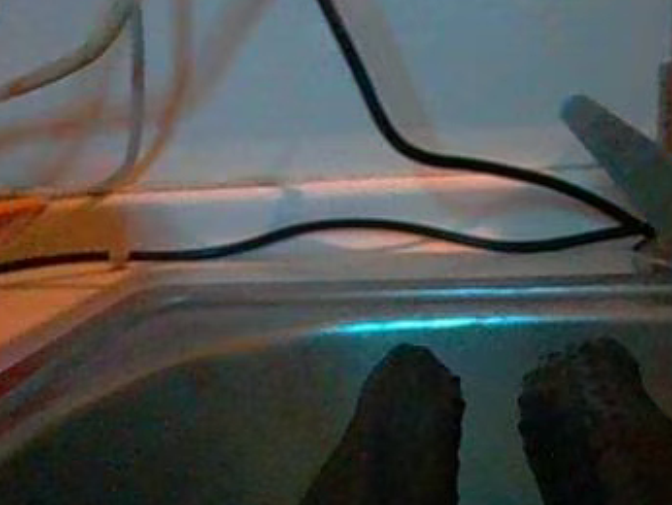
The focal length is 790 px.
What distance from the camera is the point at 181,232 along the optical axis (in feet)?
1.47

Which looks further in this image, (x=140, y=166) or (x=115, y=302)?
(x=140, y=166)

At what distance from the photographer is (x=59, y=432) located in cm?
28.6

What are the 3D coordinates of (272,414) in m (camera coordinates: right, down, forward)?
(-0.027, 0.069, 0.335)

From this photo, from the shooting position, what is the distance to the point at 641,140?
0.29m

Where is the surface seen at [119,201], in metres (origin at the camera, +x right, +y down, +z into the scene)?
(-0.120, -0.028, 0.467)

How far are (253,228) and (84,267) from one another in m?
0.09

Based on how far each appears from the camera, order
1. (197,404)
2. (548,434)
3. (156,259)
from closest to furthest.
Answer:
(548,434)
(197,404)
(156,259)

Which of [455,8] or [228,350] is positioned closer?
[228,350]

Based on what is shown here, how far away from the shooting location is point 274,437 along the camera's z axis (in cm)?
33.6

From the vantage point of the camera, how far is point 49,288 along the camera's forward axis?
419 millimetres

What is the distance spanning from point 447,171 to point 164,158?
0.16 metres

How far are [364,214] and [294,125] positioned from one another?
2.38 inches

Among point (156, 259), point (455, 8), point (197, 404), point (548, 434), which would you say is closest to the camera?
point (548, 434)

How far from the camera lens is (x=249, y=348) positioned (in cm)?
33.4

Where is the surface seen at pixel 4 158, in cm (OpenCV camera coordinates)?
(-18.7, -5.2, 48.4)

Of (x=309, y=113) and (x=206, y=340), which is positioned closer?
(x=206, y=340)

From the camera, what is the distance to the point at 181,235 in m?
0.45

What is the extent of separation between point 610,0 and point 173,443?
27.0cm

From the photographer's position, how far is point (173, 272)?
1.383 feet

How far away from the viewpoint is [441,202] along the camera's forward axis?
1.315 feet

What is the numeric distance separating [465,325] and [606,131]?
0.316 ft

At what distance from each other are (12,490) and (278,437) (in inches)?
4.24
